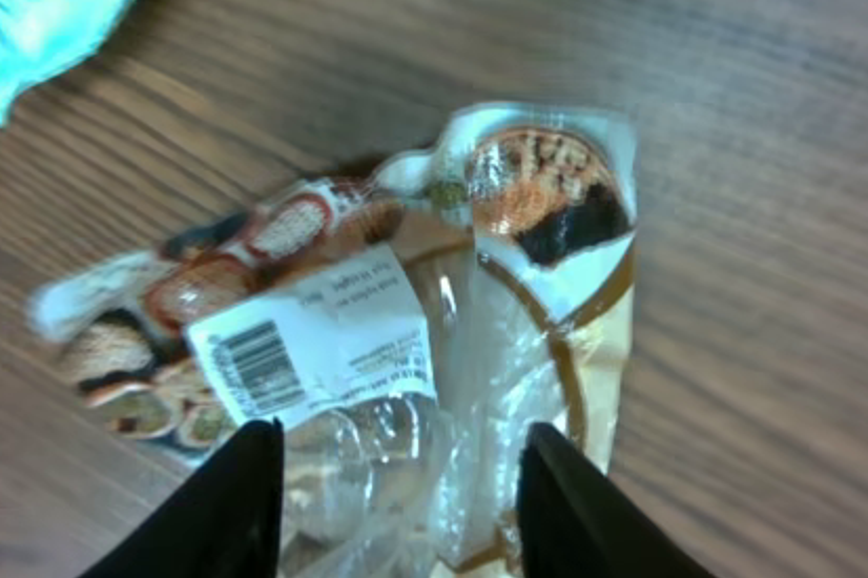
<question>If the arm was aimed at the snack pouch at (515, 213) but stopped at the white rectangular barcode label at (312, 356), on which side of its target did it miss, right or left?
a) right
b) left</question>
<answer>b)</answer>
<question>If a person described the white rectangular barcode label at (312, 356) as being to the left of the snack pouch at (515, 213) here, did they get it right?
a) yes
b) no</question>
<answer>a)</answer>
